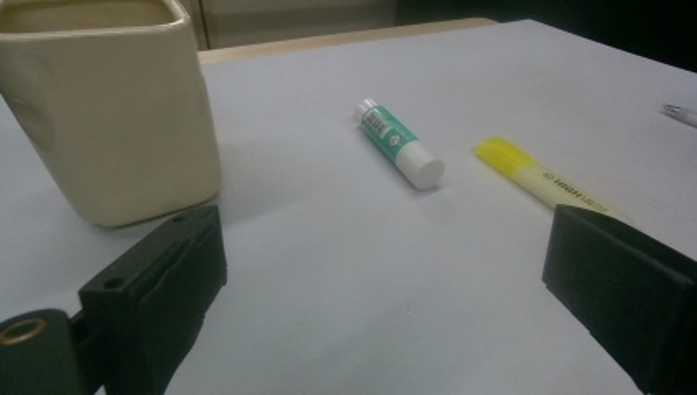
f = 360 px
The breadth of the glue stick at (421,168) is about 24 mm.
